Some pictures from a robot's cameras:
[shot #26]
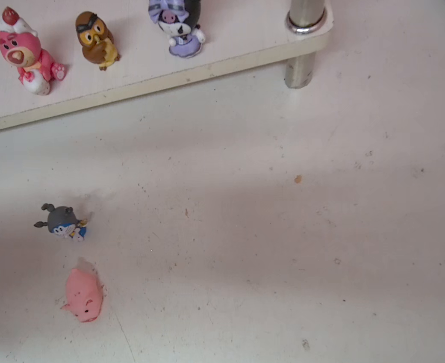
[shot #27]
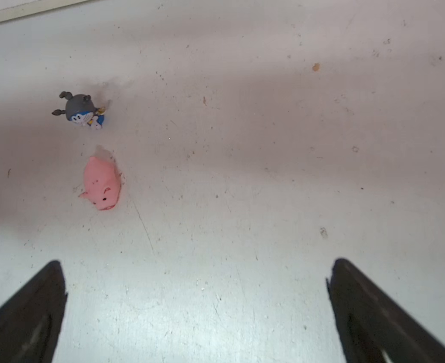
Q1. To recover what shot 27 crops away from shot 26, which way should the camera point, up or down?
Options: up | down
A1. up

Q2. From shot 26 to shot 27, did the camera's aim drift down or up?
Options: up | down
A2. down

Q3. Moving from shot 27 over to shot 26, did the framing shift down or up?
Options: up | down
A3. up

